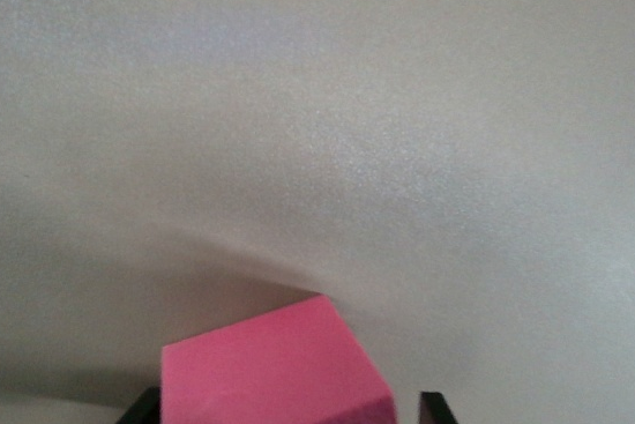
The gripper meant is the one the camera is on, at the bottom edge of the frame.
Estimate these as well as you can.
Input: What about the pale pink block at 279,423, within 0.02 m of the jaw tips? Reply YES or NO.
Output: NO.
